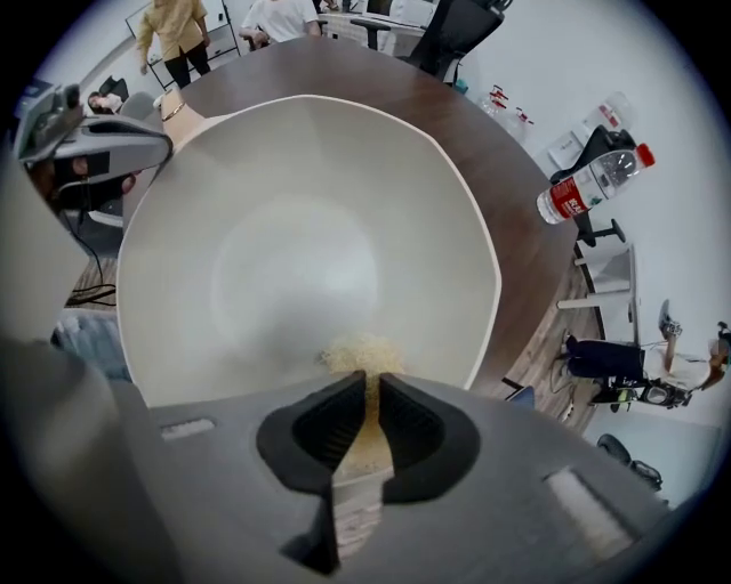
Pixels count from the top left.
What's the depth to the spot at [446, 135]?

Roughly 22.7 cm from the viewpoint.

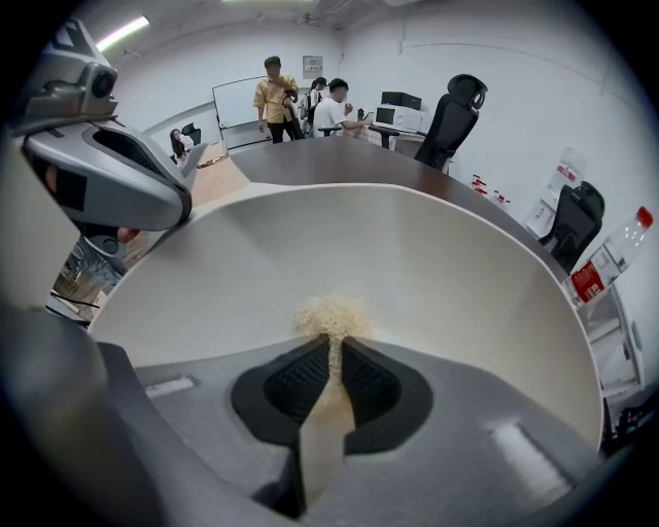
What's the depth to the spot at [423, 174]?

Roughly 37.5 cm from the viewpoint.

